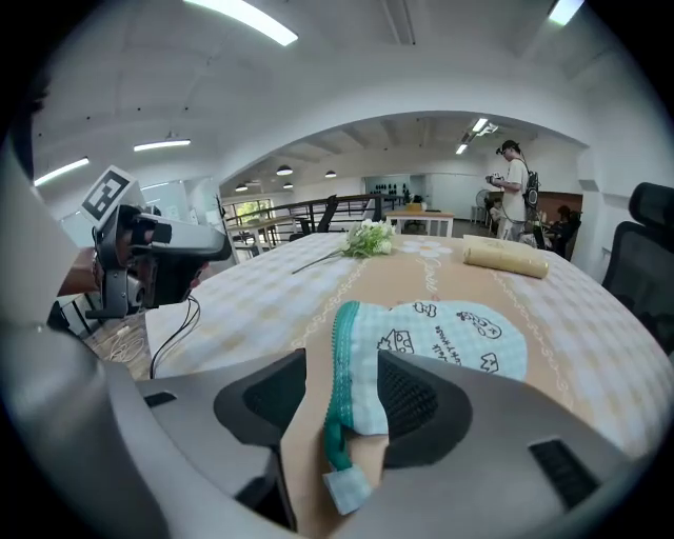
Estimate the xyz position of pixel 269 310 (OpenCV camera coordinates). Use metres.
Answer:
(-0.125, 0.066, 0.261)

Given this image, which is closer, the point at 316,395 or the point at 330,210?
the point at 316,395

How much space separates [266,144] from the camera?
9.105 ft

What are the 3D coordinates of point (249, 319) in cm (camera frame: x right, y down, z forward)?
(-15.3, 7.8, 23.9)

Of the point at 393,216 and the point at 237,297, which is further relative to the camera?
the point at 393,216

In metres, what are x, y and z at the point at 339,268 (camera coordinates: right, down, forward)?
(-0.002, -0.009, 0.398)

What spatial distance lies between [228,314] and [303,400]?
223 millimetres

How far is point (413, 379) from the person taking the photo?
6.7 cm

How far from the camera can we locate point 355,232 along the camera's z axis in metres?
0.46

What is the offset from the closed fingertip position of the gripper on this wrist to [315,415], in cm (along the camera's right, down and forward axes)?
(-1.5, 7.1, 0.3)

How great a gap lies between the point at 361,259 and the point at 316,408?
372mm

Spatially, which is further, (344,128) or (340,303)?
(344,128)

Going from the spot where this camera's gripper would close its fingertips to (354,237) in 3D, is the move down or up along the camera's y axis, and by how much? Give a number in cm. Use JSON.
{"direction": "up", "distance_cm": 15.3}

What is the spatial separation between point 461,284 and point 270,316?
14.15 inches

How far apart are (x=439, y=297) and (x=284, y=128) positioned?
3893 millimetres

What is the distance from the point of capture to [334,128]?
224.1 centimetres

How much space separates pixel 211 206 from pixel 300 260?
537.8cm

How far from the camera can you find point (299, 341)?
19.3 cm

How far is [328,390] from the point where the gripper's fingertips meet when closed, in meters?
0.07

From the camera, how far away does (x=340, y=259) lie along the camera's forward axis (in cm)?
46.0

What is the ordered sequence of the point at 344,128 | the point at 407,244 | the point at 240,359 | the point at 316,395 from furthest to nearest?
1. the point at 344,128
2. the point at 407,244
3. the point at 240,359
4. the point at 316,395

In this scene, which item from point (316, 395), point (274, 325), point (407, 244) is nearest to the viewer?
point (316, 395)

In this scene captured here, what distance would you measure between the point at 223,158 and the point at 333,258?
5519 mm

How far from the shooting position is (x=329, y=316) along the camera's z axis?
0.769 feet

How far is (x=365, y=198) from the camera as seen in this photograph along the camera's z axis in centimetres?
264.2

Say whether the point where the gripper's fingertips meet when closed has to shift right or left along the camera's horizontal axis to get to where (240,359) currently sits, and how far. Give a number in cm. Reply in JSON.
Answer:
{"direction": "left", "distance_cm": 11.8}

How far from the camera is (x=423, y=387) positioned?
60 mm
